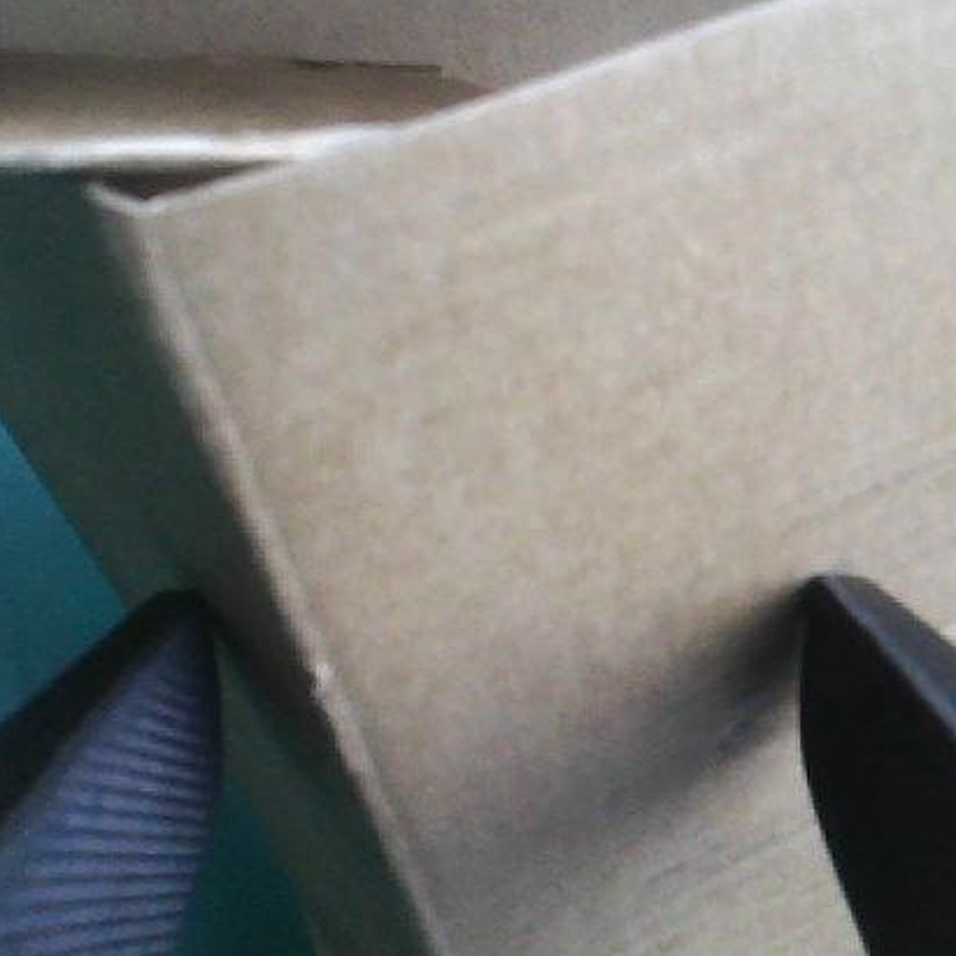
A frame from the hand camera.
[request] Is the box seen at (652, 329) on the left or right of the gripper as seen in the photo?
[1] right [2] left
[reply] [1]
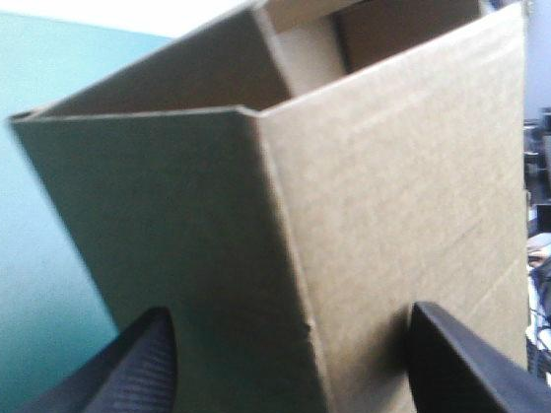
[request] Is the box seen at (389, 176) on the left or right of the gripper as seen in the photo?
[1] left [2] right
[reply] [2]
